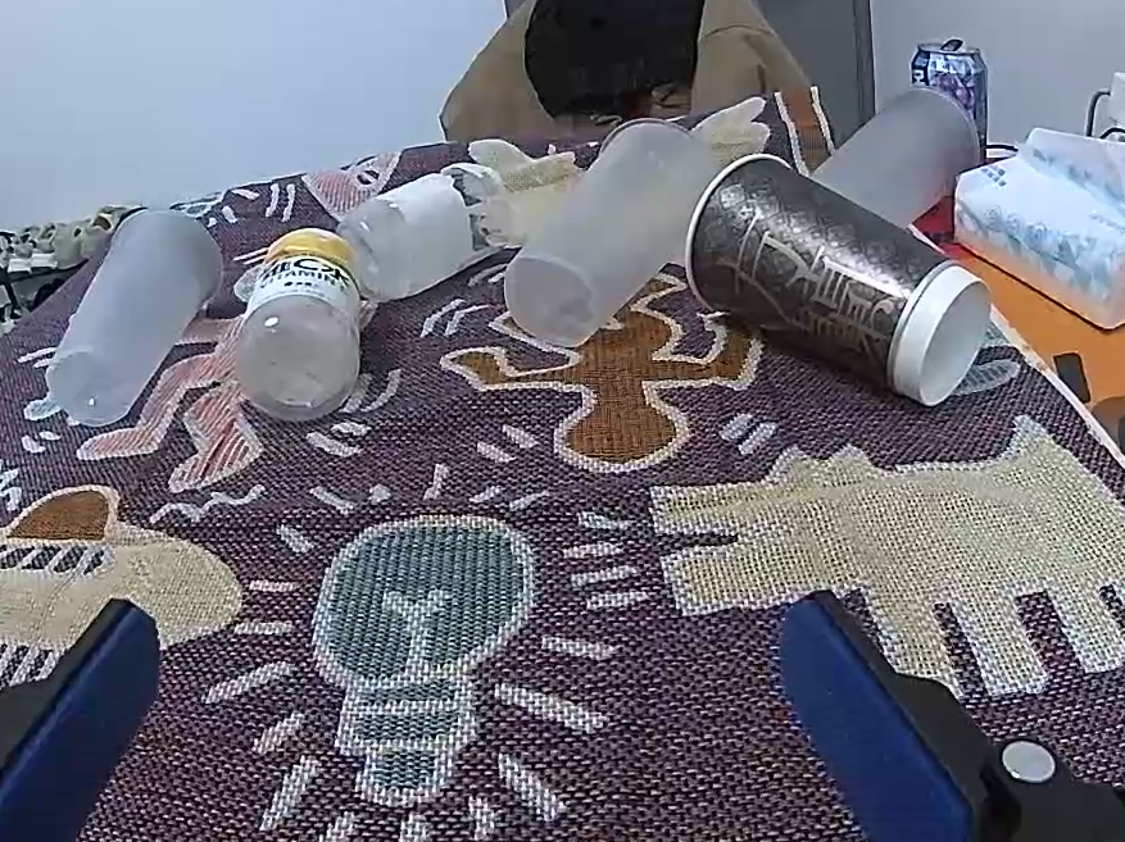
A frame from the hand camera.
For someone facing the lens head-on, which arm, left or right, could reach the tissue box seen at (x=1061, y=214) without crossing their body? left
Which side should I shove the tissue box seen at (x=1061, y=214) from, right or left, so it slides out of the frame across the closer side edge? left
